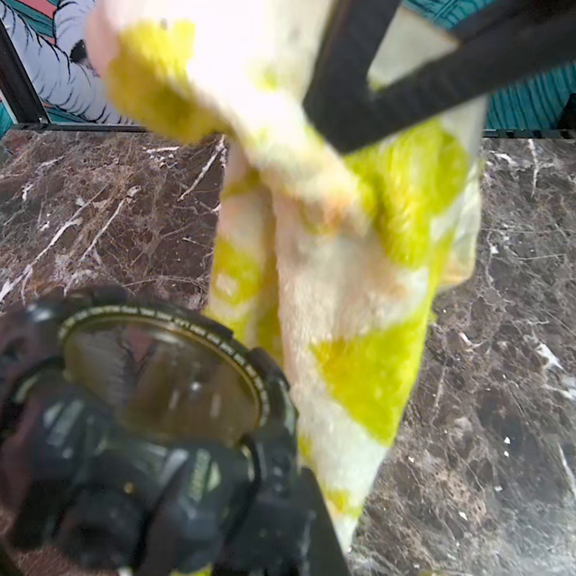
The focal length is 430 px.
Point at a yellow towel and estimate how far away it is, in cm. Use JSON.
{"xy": [344, 237], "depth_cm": 10.8}
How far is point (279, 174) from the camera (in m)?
0.092
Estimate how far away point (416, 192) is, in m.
0.102
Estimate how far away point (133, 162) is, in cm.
50.9
